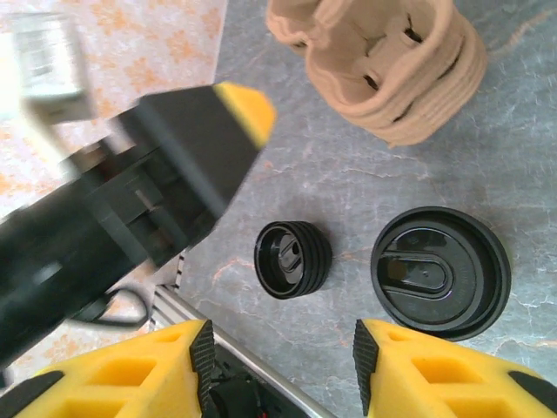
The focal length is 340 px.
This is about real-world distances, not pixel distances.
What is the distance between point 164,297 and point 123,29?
486 mm

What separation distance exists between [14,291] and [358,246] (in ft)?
1.042

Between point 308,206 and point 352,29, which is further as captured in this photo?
point 308,206

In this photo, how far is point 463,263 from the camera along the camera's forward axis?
0.668 feet

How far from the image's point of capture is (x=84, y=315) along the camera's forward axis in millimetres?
166

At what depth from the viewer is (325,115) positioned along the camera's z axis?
0.428 meters

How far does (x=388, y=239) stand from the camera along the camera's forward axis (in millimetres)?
236

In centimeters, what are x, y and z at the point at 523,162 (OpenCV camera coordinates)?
(20.4, -3.7, 28.5)

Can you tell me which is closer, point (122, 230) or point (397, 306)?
point (122, 230)

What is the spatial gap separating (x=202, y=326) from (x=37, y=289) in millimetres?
103

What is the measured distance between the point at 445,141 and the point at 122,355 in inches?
13.22

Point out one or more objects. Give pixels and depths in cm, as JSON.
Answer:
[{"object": "black lid", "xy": [439, 270], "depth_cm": 21.4}]

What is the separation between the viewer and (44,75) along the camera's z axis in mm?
155

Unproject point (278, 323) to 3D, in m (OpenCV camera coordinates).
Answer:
(-0.005, 0.160, 0.464)

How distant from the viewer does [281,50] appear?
1.599 feet

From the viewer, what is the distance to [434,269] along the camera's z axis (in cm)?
21.5

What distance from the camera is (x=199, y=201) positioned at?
0.152 m

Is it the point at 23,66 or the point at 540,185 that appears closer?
the point at 23,66
